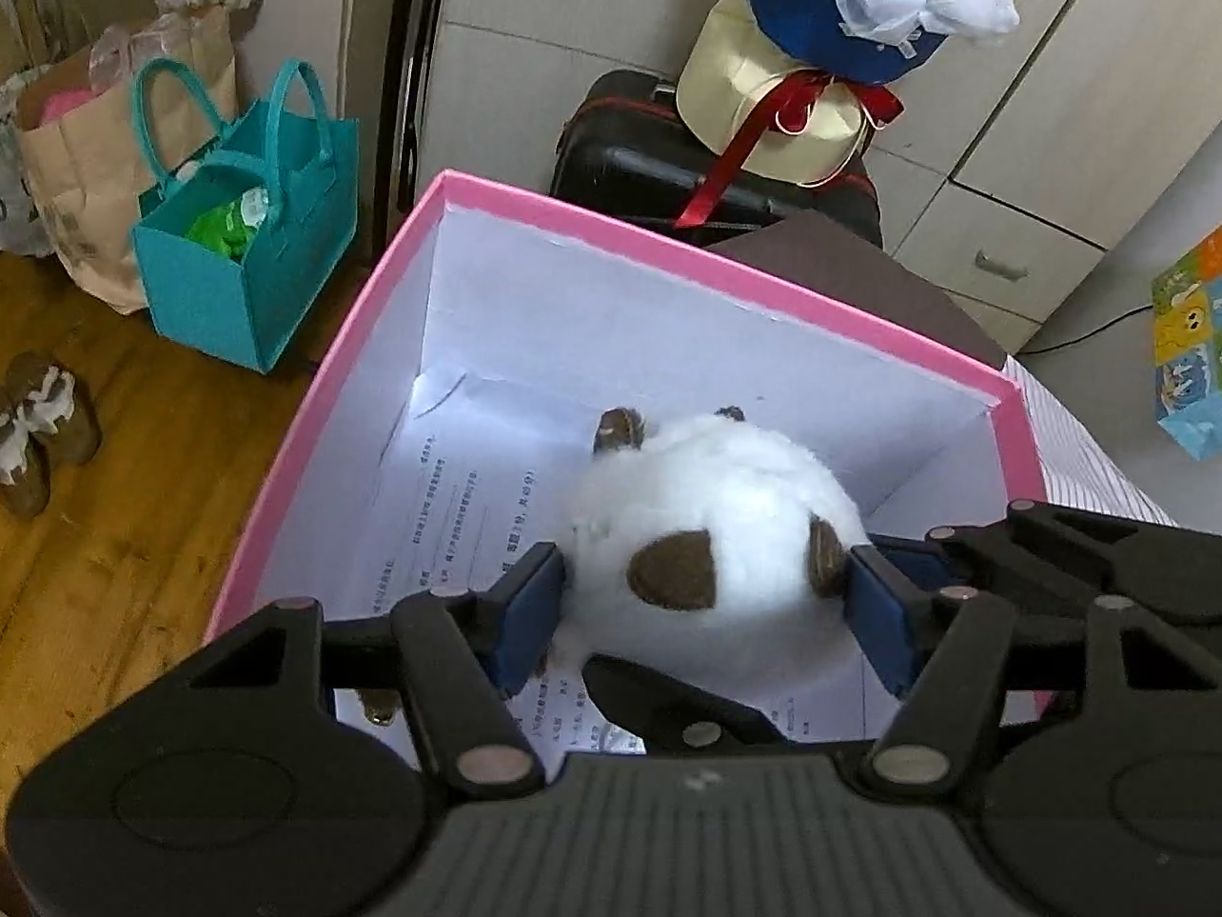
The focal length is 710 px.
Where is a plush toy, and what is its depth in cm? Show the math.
Pixel: (718, 528)
Opposite edges: (564, 528), (809, 566)
Apparent span = sqrt((809 - 564)^2 + (566 - 528)^2) = 248 px
Real span: about 5.2 cm
Distance = focal length * real span / apparent span = 710 * 5.2 / 248 = 14.9 cm
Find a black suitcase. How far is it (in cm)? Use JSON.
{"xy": [616, 157], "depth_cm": 67.1}
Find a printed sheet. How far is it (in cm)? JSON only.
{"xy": [463, 508], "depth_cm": 24.6}
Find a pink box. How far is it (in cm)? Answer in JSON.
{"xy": [328, 416], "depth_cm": 14.6}
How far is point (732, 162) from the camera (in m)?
0.646
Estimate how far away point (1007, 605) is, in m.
0.097
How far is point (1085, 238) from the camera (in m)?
0.987
